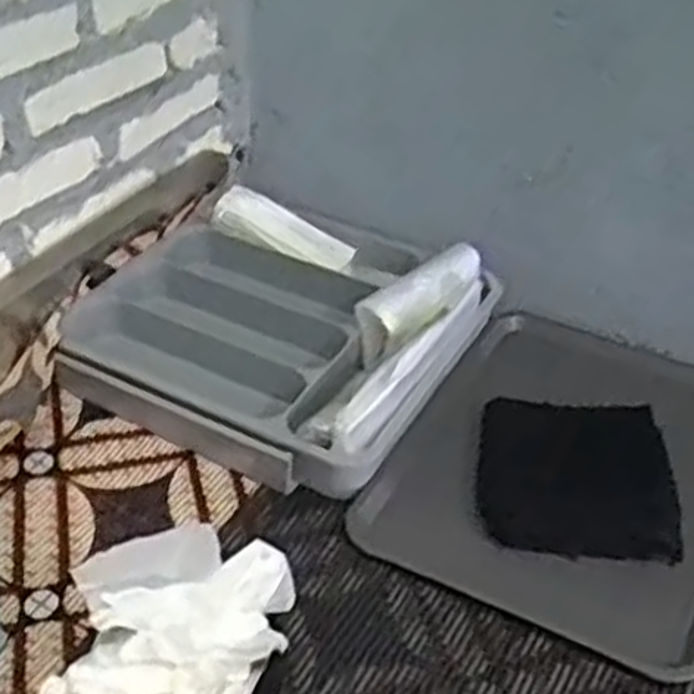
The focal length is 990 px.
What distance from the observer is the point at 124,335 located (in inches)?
37.86

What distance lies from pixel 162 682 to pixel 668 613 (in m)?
0.606

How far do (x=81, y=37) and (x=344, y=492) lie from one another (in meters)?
0.481

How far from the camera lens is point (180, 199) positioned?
1.132m

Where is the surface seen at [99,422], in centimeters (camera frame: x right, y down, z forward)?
(-23.0, 7.0, 91.0)

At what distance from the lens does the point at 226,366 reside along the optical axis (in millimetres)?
940

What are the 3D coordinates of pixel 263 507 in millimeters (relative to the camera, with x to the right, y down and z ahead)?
(-71, 136, 833)

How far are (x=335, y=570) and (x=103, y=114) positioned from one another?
49.6 cm

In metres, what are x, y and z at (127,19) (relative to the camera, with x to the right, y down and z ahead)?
(-0.214, -0.318, 0.953)

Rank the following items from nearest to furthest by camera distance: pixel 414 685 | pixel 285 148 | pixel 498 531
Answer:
pixel 414 685
pixel 498 531
pixel 285 148

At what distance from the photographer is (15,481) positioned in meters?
0.851

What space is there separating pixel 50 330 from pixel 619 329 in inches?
24.05

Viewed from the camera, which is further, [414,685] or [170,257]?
[170,257]

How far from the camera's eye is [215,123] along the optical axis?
3.760 ft

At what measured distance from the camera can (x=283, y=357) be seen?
941 millimetres

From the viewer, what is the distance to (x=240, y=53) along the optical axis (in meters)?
1.147

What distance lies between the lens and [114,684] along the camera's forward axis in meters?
0.589

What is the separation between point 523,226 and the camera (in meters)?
1.270

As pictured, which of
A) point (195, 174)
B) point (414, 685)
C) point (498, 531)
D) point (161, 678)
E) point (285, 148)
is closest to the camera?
point (161, 678)

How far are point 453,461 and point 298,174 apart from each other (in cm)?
53.4

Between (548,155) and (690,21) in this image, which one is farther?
(548,155)

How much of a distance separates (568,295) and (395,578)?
27.62 inches

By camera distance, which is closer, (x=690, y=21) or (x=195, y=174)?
(x=690, y=21)
